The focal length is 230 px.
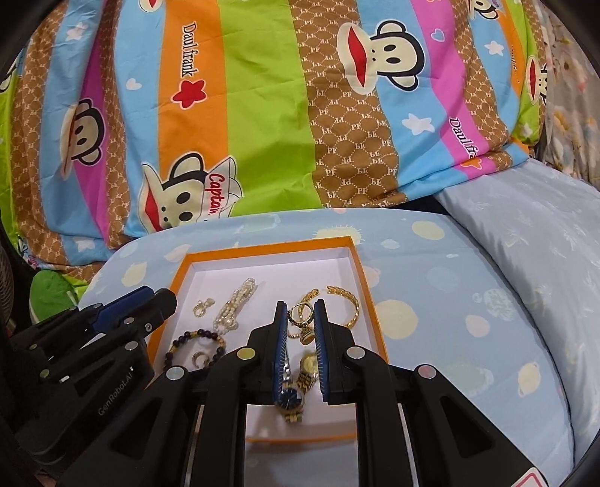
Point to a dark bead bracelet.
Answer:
[180, 347]

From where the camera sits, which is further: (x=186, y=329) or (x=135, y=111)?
(x=135, y=111)

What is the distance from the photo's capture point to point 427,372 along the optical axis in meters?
0.06

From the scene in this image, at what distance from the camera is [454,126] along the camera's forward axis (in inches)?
14.27

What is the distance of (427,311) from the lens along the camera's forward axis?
0.667ft

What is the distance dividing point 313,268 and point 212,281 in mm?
124

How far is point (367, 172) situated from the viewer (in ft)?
1.14

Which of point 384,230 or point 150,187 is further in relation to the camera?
point 150,187

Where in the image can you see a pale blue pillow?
(533,240)

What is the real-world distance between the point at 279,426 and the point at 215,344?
10.1 cm

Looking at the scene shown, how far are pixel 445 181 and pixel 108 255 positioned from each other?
0.73 meters

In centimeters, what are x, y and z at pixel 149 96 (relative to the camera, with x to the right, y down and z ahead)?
(-29.1, -29.8, 29.8)

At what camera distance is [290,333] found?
0.21 metres

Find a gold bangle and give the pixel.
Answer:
(347,302)

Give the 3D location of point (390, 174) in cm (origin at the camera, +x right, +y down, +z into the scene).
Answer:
(14.3, -12.5, 33.9)

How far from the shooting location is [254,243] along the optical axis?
0.32 meters

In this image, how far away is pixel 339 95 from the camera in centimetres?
35.6

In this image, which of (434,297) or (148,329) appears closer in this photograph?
(148,329)

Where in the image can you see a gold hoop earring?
[300,314]

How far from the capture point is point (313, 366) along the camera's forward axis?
0.17 meters

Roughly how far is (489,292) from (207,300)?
0.33m

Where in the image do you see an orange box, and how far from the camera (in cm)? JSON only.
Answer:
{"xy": [363, 286], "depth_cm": 21.5}

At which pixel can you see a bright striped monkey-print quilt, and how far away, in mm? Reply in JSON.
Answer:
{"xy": [263, 112], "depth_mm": 346}
